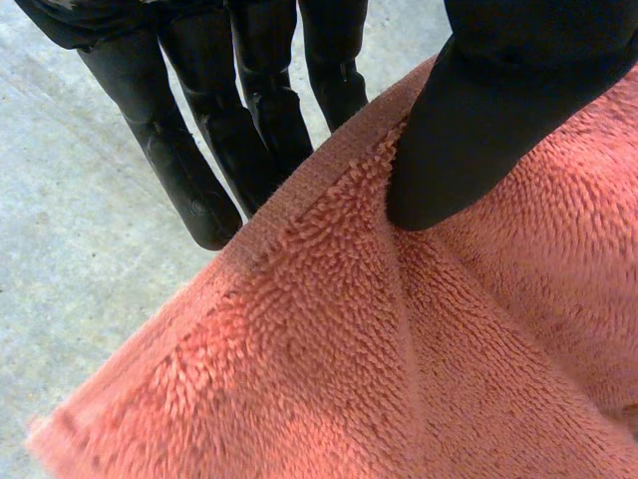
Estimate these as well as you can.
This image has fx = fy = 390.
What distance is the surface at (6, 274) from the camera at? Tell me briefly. That's 544 millimeters.
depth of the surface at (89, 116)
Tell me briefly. Maybe 607 millimeters.
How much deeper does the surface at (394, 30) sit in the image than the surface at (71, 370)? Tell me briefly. 329 millimeters, approximately.
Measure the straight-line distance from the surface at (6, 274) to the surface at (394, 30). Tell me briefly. About 885 millimeters, straight-line.
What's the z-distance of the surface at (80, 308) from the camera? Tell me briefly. Estimated at 579 millimeters.
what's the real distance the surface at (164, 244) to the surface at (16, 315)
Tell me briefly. About 220 millimeters, straight-line.
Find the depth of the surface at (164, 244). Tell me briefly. Roughly 639 millimeters from the viewpoint.
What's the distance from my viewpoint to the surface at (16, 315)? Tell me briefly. The depth is 544 millimeters.
